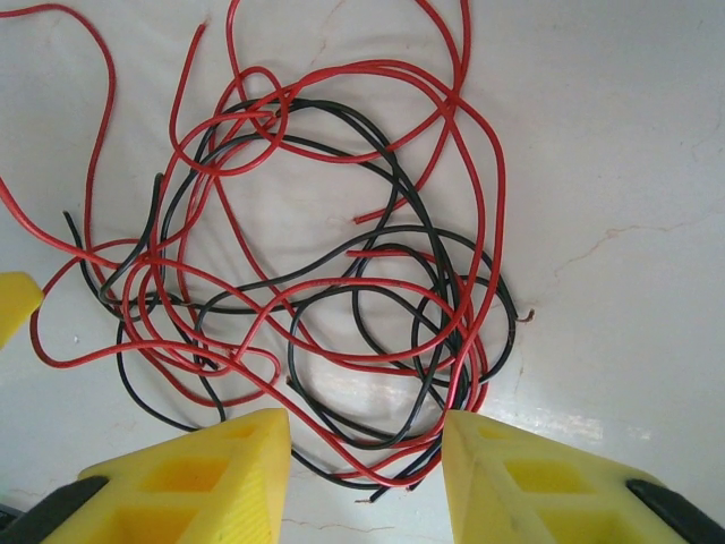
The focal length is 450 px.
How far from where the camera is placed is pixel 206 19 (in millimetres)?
241

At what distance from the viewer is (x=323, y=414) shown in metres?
0.26

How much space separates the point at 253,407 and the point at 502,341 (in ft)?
0.51

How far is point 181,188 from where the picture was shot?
26.0 centimetres

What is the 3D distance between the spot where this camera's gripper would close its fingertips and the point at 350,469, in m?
0.18

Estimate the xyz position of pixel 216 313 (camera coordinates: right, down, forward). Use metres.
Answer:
(-0.087, 0.025, 0.271)

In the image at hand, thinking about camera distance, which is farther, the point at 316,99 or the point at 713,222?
the point at 316,99

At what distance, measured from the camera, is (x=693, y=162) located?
180mm

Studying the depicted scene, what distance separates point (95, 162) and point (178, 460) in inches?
10.73

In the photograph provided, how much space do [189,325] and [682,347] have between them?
10.27 inches

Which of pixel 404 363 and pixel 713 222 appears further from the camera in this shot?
pixel 404 363

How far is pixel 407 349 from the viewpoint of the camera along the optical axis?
0.23 m

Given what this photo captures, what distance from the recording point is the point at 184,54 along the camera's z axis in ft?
0.82

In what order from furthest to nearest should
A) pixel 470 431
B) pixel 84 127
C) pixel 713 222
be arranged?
pixel 84 127 → pixel 713 222 → pixel 470 431

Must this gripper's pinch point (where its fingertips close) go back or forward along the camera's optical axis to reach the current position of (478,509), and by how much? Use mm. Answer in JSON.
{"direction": "back", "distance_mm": 26}

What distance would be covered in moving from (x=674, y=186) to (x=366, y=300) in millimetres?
148

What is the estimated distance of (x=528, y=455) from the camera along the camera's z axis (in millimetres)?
71

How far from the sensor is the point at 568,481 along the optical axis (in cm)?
6.9

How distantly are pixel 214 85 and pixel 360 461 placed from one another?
22.8cm

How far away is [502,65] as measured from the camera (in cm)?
19.8

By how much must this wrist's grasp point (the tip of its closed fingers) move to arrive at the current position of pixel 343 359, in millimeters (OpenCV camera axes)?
(-10, 11, 134)

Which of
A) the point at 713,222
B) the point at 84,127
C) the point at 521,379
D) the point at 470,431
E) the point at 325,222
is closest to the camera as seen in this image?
the point at 470,431

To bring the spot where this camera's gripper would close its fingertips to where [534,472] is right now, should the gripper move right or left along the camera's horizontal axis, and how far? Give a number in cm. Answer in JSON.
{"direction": "right", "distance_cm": 2.7}

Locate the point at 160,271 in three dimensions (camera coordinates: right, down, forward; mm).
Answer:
(-123, 0, 272)

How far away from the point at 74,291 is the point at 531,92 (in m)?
0.31

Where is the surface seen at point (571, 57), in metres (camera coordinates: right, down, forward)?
(0.090, -0.092, 0.188)
